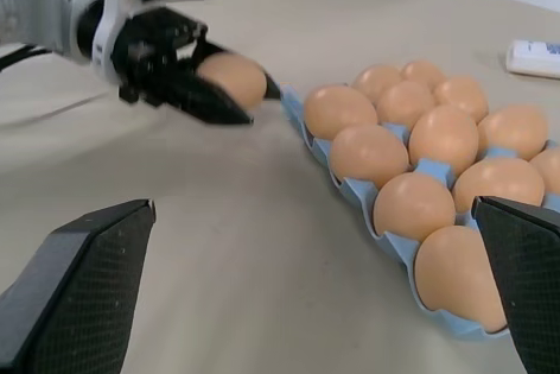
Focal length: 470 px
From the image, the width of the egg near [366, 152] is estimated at 46 mm.
